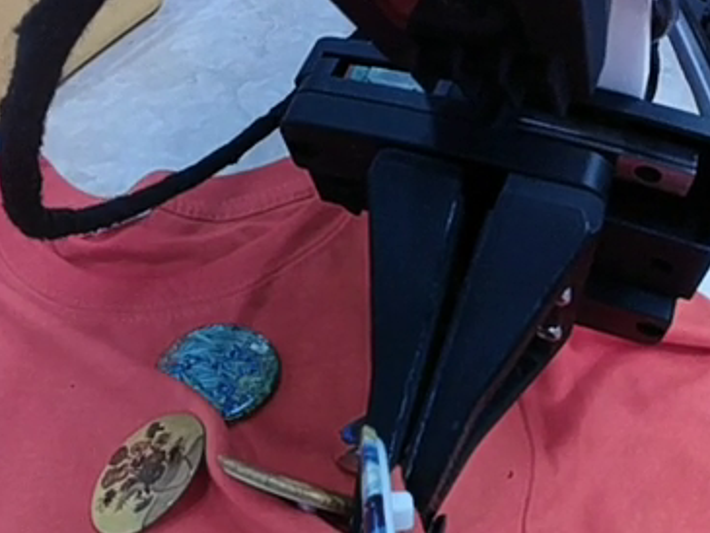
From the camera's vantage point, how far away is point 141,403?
22.2 cm

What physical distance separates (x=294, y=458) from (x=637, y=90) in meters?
0.14

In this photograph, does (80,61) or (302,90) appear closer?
(302,90)

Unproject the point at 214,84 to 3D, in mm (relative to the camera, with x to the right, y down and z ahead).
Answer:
(-76, -99, 360)

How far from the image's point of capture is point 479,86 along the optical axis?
10.0cm

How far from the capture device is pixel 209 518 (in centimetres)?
18.2

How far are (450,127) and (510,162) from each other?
0.01 meters

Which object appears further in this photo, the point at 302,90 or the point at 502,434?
the point at 502,434

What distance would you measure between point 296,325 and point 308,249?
3.6 cm

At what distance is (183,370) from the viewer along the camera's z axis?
0.23 metres

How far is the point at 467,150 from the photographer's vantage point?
0.13m

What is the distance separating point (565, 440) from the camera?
208mm

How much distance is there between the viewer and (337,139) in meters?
0.14

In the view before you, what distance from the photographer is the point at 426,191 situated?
13.2cm

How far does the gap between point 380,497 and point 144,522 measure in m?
0.12

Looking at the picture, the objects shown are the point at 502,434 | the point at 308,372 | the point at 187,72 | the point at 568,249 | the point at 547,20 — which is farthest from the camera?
the point at 187,72

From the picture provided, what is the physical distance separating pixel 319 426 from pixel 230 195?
11.7 cm

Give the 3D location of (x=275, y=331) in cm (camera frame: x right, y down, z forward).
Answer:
(-2.8, 2.3, 24.1)

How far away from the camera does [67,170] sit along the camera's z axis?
0.32m

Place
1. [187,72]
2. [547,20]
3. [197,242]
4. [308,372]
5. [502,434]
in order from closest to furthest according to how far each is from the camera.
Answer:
[547,20] → [502,434] → [308,372] → [197,242] → [187,72]

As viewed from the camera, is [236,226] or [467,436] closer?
[467,436]

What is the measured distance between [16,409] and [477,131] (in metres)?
0.19

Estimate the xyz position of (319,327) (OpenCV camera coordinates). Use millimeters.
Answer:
(-12, 21, 241)
